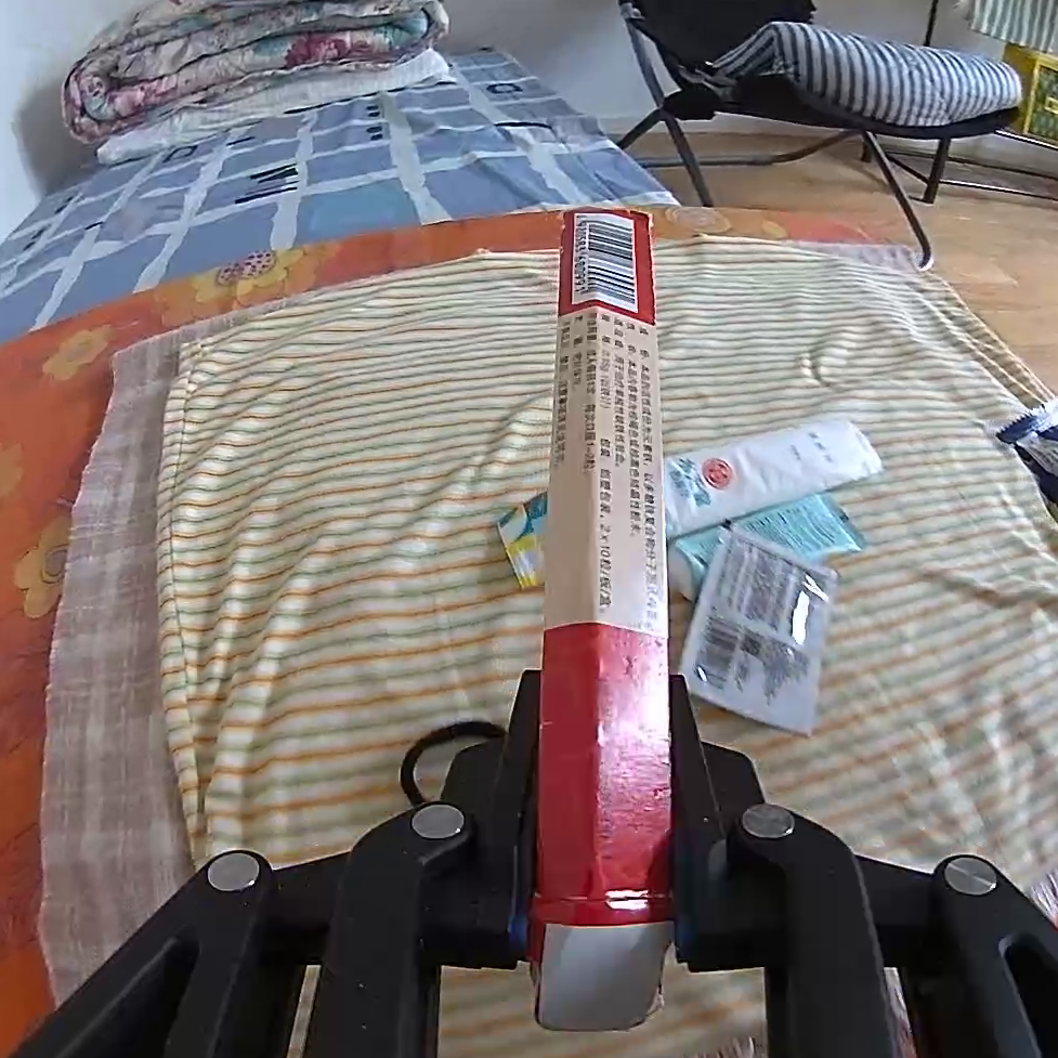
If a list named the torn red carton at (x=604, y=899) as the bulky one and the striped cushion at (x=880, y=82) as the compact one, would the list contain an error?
Yes.
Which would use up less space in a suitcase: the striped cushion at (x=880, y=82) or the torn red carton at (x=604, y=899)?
The torn red carton.
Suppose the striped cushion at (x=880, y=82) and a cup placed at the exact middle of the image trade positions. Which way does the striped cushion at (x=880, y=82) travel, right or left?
Left.
